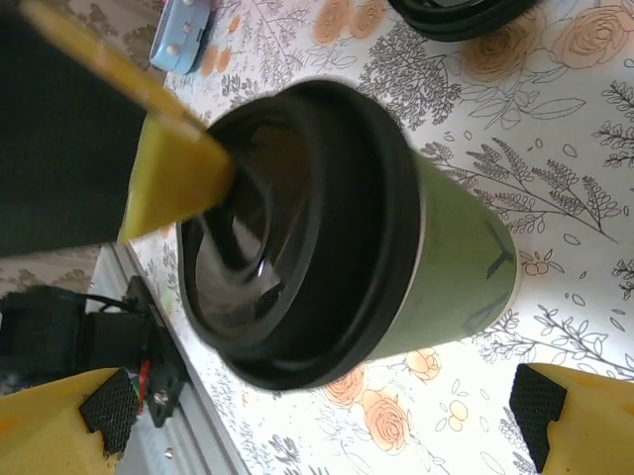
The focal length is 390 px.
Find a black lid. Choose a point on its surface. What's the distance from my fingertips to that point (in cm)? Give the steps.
Where the fingertips would meet: pixel (324, 384), depth ≈ 9.3 cm
Black lid: pixel (309, 246), depth ≈ 7.8 cm
Ahead = object depth − fingertip depth = 7.8 − 9.3 = -1.5 cm
Right of the fingertips ≈ -0.3 cm
Down from the fingertips ≈ -3.4 cm
Distance = √(ahead² + right² + down²) = √((-1.5)² + (-0.3)² + (-3.4)²) = 3.7 cm
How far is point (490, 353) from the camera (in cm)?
16.8
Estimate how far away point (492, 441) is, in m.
0.161
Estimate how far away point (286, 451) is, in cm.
24.9
